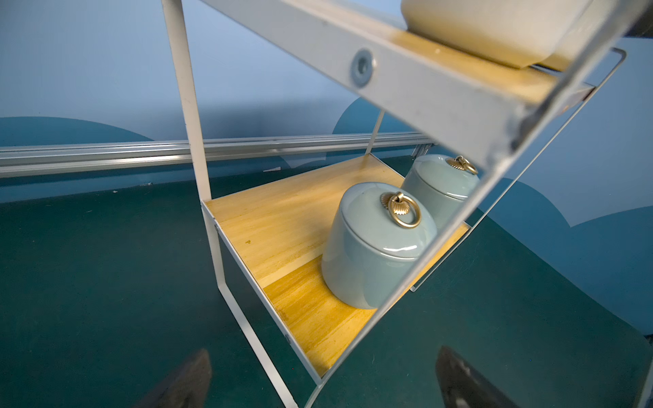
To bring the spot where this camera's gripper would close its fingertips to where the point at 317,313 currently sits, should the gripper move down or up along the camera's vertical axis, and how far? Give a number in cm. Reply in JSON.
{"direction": "down", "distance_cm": 2.3}

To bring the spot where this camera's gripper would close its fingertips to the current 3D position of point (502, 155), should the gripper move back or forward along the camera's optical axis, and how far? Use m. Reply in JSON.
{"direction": "back", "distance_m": 0.051}

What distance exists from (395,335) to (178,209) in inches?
16.97

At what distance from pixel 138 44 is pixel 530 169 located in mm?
901

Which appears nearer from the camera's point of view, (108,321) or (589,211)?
(108,321)

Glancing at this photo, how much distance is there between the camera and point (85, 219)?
0.370m

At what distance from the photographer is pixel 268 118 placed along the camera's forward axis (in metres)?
0.514

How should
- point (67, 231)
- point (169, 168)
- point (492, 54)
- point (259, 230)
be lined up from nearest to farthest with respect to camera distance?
point (492, 54) → point (259, 230) → point (67, 231) → point (169, 168)

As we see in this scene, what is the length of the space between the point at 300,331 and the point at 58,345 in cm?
30.1

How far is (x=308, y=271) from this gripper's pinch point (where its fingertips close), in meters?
0.120

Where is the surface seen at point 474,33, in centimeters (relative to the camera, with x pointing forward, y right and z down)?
(8.6, 5.7, -6.6)

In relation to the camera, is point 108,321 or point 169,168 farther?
point 169,168

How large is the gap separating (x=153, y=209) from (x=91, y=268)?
12.2 centimetres

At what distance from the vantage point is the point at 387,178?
356mm

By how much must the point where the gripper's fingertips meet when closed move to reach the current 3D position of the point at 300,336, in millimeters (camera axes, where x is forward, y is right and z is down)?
(80, -17, 33)

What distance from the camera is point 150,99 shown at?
0.391 metres

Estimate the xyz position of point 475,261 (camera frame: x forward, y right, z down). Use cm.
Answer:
(52.4, 35.1, 9.0)

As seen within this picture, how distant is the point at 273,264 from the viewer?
211mm

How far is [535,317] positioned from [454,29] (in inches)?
22.83

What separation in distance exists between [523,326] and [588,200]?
371mm

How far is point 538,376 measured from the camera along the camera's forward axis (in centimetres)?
37.2

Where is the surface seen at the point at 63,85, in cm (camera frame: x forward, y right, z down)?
(33.2, -37.7, -18.3)

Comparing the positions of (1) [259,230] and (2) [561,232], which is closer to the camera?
(1) [259,230]

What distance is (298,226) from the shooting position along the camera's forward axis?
24.8cm

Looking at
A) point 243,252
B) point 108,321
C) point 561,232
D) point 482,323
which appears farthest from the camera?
point 561,232

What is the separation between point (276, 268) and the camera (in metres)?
0.209

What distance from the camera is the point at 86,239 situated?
0.348 meters
